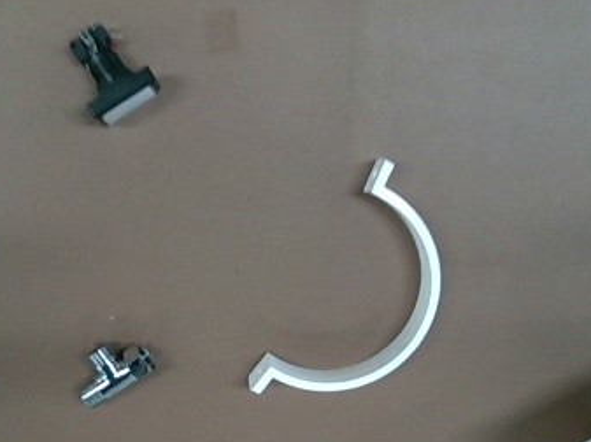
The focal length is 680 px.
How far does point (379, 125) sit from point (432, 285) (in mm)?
123

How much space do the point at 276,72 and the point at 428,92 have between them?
112mm

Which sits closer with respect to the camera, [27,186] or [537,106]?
[27,186]

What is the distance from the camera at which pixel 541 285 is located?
21.30 inches

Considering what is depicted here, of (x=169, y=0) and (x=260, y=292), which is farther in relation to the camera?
(x=260, y=292)

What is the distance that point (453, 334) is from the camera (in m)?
0.535

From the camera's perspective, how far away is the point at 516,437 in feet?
1.817

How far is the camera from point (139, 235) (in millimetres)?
491

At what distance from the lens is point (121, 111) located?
459 mm

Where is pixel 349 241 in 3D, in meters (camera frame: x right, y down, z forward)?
(0.039, 0.015, 0.515)

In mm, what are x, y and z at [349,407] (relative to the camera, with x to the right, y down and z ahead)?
(41, 145, 531)

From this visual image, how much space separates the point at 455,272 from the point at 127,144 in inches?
10.34

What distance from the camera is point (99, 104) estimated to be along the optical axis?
0.448m

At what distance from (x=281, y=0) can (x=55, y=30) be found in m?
0.161

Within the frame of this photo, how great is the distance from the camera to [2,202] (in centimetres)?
47.3

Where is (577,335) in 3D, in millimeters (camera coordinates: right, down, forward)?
(216, 89, 550)

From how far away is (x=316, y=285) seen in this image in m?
0.515

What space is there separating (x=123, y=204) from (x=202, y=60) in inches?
4.63

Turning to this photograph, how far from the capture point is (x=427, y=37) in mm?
505

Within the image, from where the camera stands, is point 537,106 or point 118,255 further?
point 537,106

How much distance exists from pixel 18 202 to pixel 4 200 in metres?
0.010
